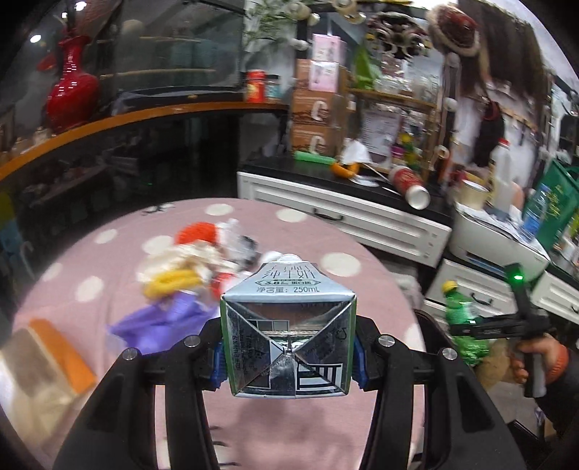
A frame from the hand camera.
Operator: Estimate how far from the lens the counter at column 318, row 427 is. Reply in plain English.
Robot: In this image, the depth of the counter at column 318, row 427 is roughly 162 millimeters.
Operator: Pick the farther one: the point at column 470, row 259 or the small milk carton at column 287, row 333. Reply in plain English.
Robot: Of the point at column 470, row 259 and the small milk carton at column 287, row 333, the one sitting further away is the point at column 470, row 259.
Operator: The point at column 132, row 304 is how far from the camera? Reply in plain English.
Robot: The camera is separated from the point at column 132, row 304 by 270 millimeters.
